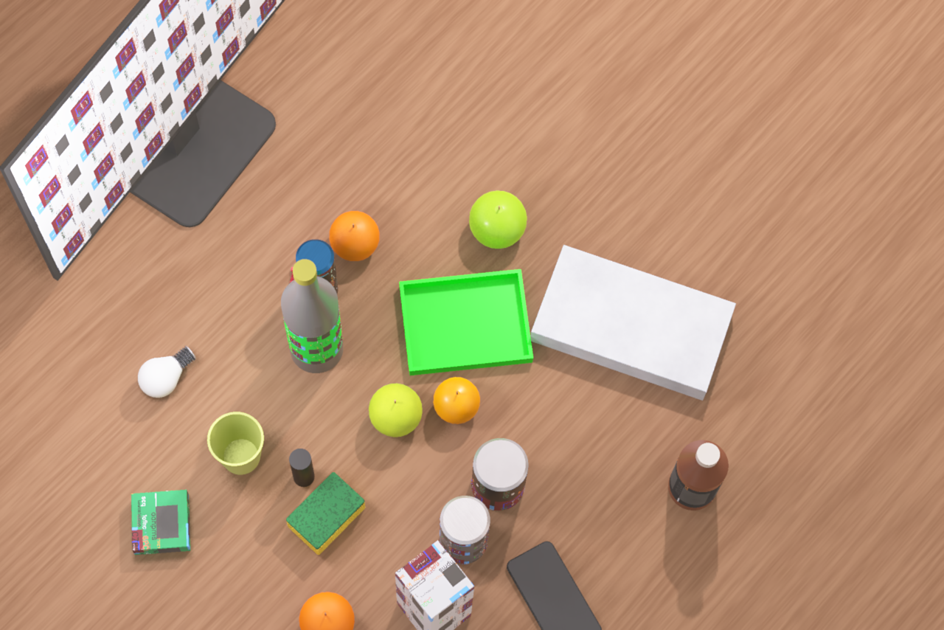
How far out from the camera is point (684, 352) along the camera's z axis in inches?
107.57

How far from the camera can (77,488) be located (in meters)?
2.69

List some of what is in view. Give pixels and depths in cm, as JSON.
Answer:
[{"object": "cup", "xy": [236, 442], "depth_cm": 270.9}, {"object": "bottle", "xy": [698, 475], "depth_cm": 257.5}]

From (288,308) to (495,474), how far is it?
1.156 ft

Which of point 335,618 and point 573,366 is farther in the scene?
point 573,366

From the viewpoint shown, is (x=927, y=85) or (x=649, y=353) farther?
(x=927, y=85)

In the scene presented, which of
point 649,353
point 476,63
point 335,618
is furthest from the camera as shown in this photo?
point 476,63

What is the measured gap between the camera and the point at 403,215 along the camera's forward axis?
283.7cm

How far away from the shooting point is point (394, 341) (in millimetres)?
2770

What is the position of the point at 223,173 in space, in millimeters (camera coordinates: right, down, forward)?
(-364, -206, 2843)

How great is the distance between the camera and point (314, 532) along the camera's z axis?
8.635ft

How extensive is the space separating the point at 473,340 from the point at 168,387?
0.43m

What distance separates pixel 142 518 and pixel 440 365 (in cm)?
46.2

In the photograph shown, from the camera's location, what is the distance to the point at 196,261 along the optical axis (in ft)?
9.20

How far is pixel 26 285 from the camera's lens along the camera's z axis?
2786mm

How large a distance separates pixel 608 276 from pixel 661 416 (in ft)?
0.70

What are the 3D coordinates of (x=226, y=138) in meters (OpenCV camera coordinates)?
(-0.361, -0.260, 2.863)

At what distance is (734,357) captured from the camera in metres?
2.77
